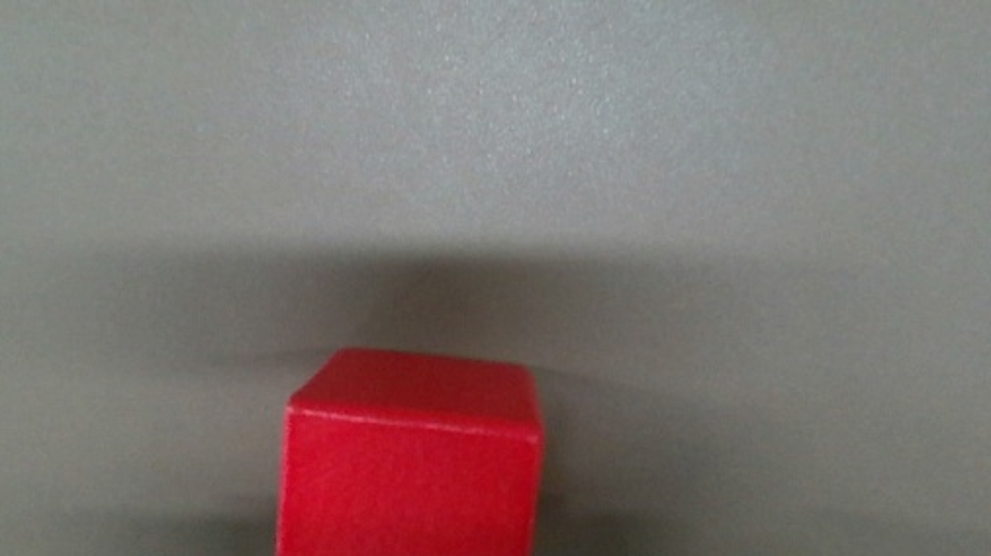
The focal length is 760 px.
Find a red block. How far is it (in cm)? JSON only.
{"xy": [412, 449], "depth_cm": 14.3}
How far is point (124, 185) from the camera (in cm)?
18.7
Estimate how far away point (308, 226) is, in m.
0.186
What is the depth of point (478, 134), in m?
0.180
